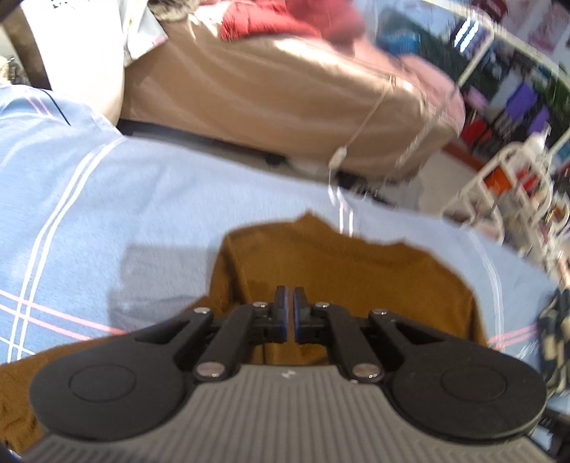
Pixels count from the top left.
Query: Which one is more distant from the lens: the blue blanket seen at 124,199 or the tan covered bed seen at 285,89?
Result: The tan covered bed
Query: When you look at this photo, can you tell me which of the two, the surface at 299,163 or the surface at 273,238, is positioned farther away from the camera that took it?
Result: The surface at 299,163
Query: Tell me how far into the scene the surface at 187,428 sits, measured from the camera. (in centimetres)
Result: 3.8 cm
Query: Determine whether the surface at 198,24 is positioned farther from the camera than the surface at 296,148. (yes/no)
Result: No
